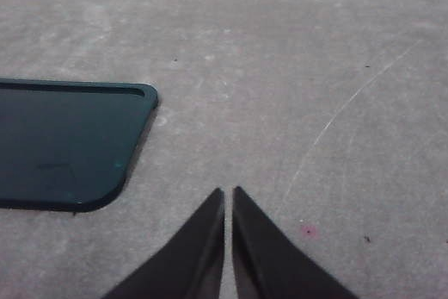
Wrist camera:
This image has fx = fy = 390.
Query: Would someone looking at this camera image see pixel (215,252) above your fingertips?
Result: No
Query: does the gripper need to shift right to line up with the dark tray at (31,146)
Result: No
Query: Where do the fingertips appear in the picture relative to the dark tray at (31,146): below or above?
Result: Below
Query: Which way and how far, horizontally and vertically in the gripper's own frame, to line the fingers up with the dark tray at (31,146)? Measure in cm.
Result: 16.1 left and 7.4 down
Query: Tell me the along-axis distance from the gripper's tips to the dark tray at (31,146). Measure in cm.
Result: 18.3
